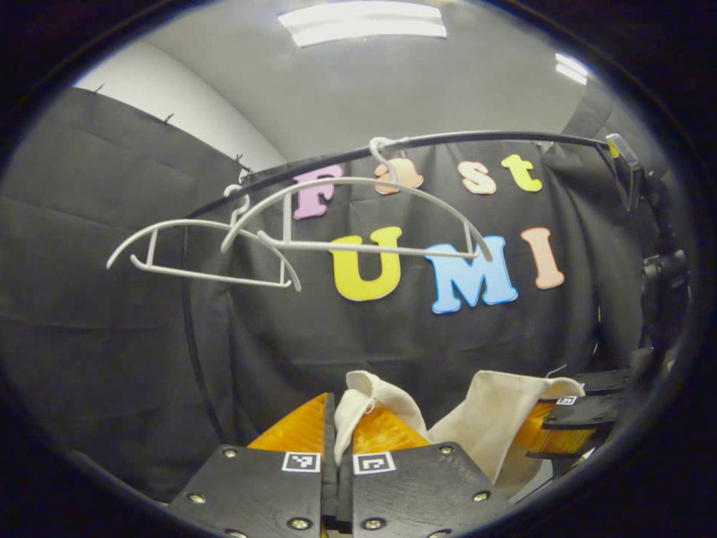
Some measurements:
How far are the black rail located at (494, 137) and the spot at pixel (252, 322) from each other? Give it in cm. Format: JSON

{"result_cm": 107.3}

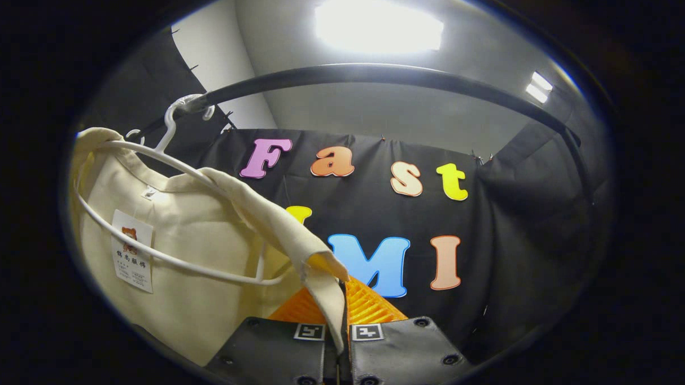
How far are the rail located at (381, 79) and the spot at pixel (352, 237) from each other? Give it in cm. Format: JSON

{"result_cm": 66.2}

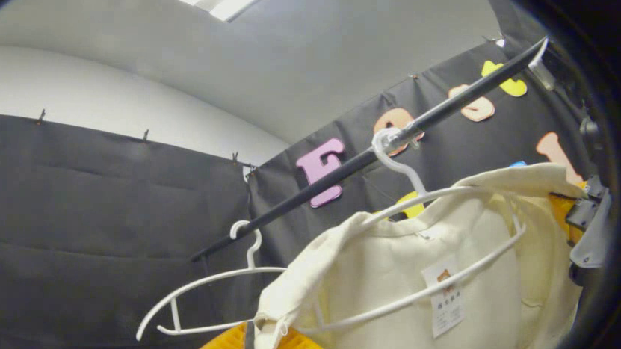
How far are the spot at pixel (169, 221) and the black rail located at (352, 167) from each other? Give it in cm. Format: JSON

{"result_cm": 90.2}

